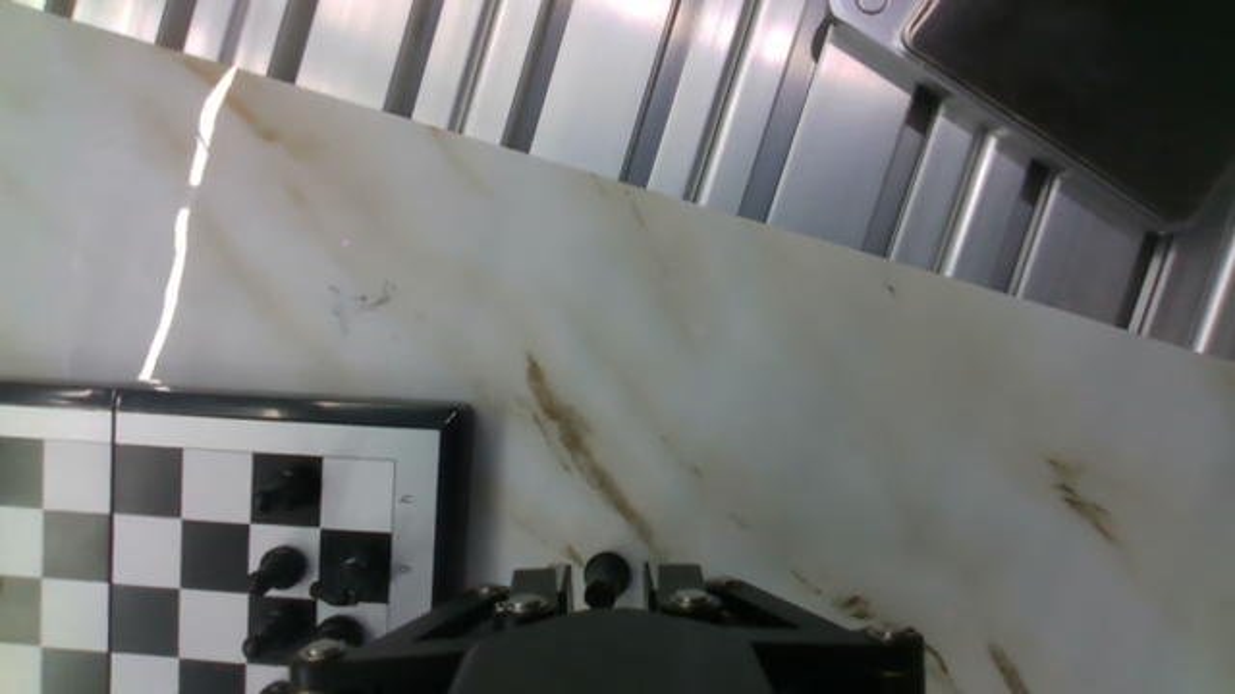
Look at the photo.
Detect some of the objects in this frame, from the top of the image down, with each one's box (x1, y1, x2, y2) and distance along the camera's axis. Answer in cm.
black tablet device: [903, 0, 1235, 222]; 25.1 cm
black and white chessboard: [0, 386, 469, 694]; 27.3 cm

